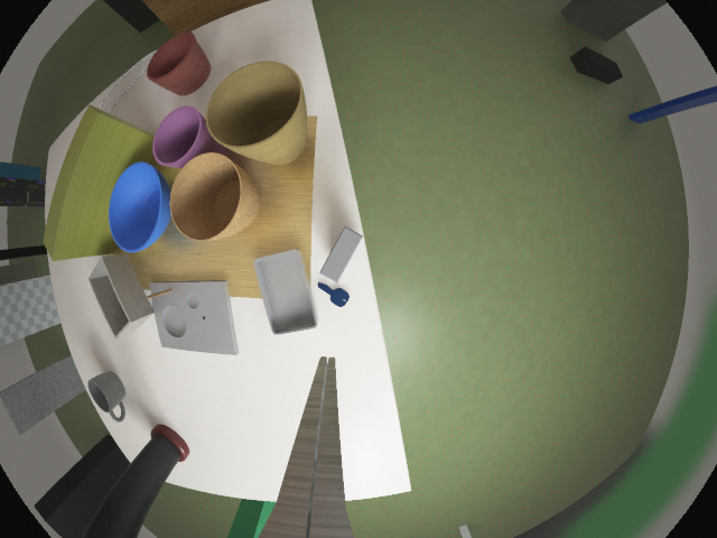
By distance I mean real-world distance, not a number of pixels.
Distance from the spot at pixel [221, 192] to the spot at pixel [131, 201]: 6.1 inches
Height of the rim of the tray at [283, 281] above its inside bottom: 0.5 inches
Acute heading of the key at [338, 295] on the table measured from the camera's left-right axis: 35°
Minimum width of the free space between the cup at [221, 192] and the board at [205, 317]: 2.4 inches
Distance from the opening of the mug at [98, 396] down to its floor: 2.2 inches
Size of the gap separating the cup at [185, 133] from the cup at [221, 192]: 0.2 inches
